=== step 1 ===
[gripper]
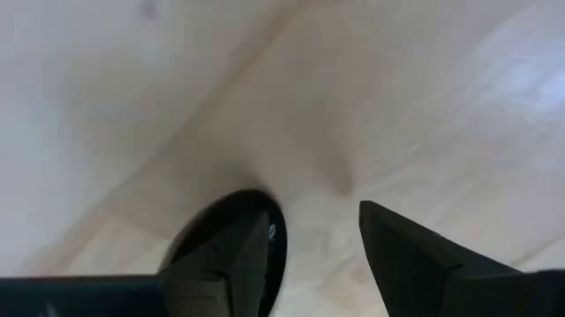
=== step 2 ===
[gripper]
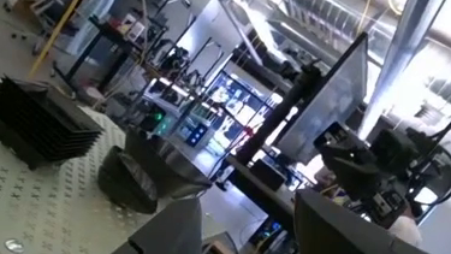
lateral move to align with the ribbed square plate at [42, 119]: Left 11.8cm
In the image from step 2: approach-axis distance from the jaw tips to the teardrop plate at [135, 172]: 20.7cm
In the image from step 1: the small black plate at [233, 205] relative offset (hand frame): Left 2.9cm / up 0.4cm / back 0.3cm
